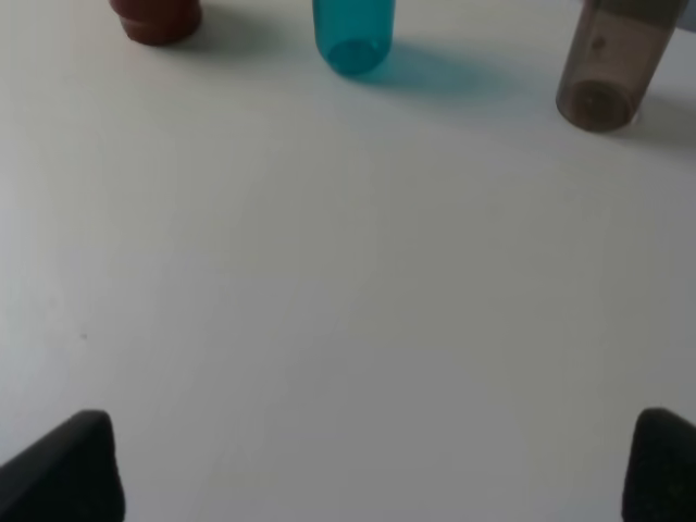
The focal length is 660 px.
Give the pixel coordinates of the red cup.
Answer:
[159, 16]

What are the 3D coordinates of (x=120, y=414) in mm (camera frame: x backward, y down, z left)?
(-330, 75, 114)

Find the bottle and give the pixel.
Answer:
(609, 75)

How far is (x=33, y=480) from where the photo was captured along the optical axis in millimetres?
93

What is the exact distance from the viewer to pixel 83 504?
0.345 feet

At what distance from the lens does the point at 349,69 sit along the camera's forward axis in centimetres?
45.8

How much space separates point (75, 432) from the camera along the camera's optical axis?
107 millimetres

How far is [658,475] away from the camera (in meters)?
0.105

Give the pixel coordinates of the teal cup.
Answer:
[352, 34]

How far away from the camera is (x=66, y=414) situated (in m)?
0.331

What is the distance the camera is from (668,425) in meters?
0.107

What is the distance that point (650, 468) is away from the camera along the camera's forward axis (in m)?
0.108
